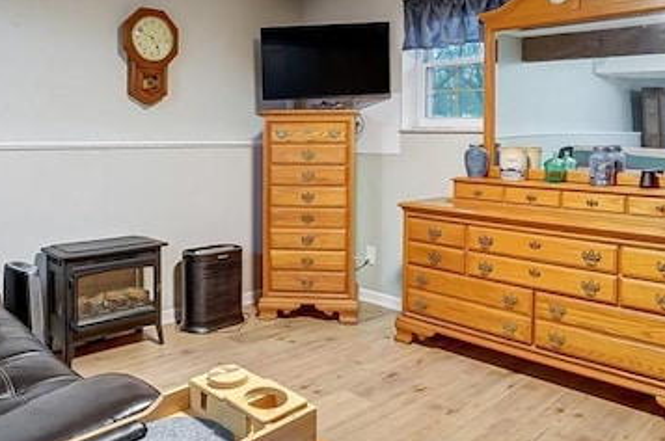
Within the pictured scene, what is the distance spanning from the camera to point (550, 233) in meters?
2.74

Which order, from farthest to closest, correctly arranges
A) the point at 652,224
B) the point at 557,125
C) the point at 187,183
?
the point at 187,183 > the point at 557,125 > the point at 652,224

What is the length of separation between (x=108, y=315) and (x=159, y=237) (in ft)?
2.13

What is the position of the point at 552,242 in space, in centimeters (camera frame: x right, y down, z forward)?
(101, 9, 274)

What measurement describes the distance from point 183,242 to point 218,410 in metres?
2.54

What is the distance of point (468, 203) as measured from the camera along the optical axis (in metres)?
3.21

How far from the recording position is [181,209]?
3.68 metres

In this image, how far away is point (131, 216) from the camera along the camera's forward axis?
11.3ft

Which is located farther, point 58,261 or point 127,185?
point 127,185

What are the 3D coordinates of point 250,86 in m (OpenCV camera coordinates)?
(-0.58, -0.95, 3.99)

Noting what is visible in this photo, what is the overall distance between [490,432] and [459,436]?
0.44 ft

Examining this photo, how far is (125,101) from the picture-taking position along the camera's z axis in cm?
336

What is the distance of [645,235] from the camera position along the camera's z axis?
2.45 meters

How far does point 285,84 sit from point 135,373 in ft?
6.57

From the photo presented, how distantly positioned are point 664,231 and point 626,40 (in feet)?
3.21

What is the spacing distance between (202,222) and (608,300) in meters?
2.39

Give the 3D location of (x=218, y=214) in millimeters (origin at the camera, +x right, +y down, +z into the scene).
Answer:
(-771, -46, 3884)

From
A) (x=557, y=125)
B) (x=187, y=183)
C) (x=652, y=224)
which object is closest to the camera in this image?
(x=652, y=224)

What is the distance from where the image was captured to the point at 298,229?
3.67 m

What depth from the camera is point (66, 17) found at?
3.06 meters

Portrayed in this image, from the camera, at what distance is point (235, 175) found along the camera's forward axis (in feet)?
13.0

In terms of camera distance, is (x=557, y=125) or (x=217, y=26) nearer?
(x=557, y=125)

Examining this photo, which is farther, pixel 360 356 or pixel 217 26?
pixel 217 26
